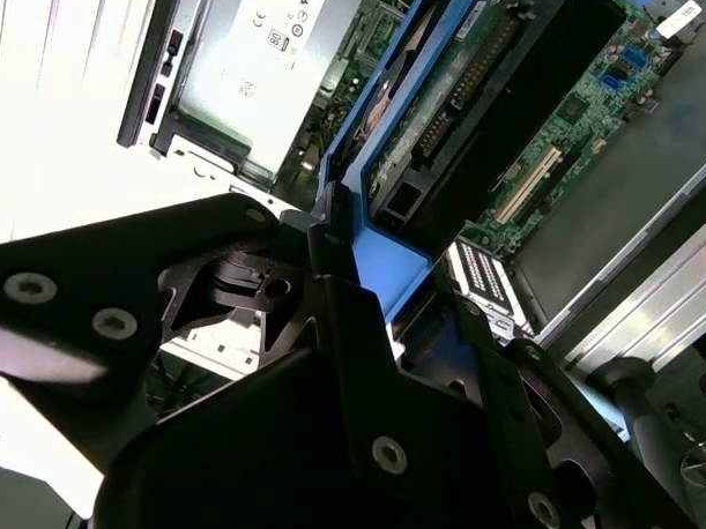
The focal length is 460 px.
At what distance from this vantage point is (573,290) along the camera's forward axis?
34.8 cm

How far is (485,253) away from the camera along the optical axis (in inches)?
18.98

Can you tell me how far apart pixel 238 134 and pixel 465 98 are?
209 mm

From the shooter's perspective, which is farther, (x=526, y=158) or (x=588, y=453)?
(x=526, y=158)

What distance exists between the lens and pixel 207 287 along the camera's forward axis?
10.4cm

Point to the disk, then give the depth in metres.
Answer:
(441, 103), 0.128 metres

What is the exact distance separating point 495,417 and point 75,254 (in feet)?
0.261

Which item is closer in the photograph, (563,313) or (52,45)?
(563,313)

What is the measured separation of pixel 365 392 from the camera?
0.075 m

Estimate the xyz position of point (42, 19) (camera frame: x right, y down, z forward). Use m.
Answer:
(-0.286, -0.226, 0.411)

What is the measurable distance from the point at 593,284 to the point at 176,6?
324mm

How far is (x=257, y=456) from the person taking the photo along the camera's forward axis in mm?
64

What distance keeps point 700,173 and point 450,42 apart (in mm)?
237

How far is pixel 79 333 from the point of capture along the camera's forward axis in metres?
0.064

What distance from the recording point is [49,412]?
0.206 ft

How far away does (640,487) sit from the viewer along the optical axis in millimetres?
92

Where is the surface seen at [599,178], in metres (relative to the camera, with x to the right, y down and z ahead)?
(0.219, -0.077, 0.406)

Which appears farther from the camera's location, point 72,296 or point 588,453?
point 588,453
